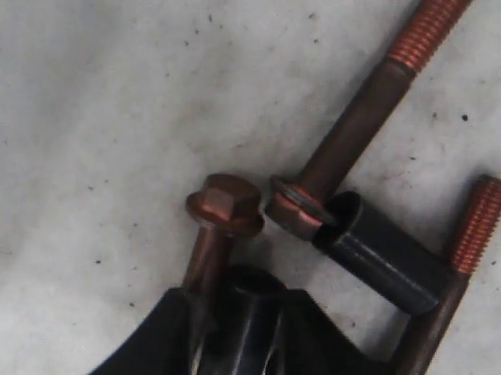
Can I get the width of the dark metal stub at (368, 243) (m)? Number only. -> 0.017
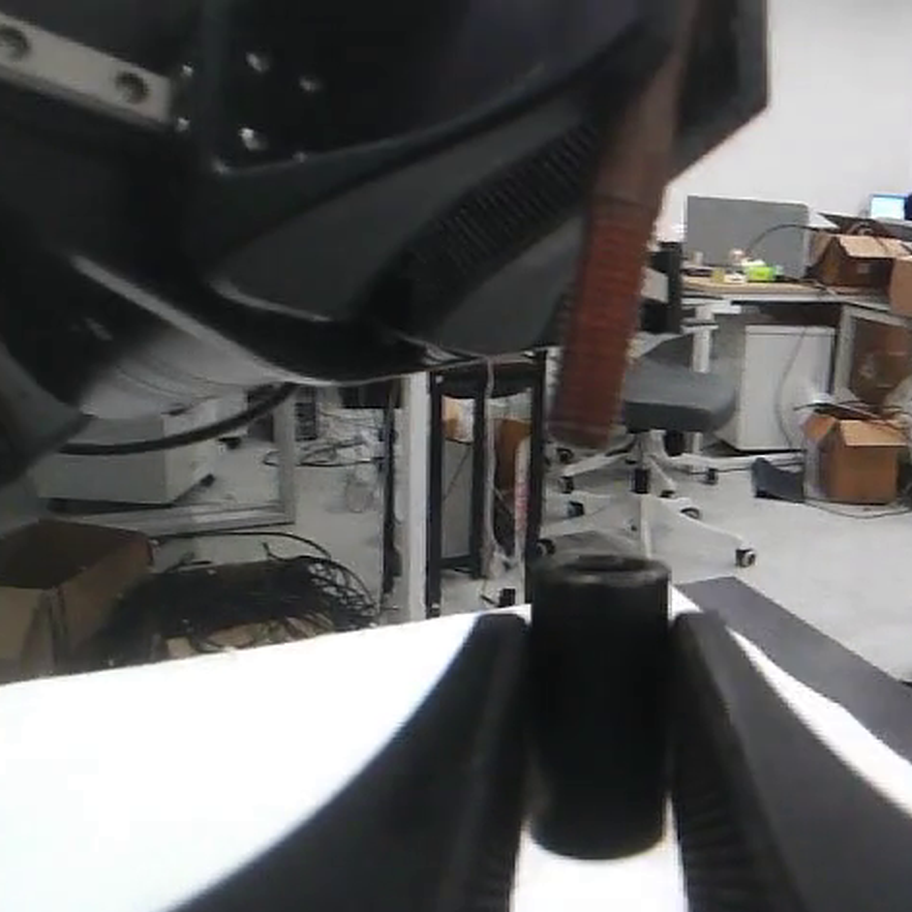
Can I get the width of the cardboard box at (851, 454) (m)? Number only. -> 0.332
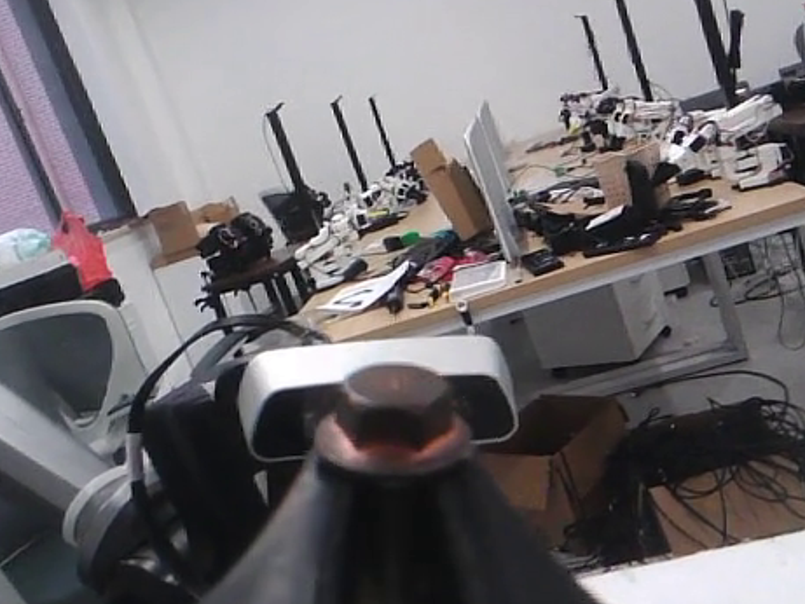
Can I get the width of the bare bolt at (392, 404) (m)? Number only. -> 0.014
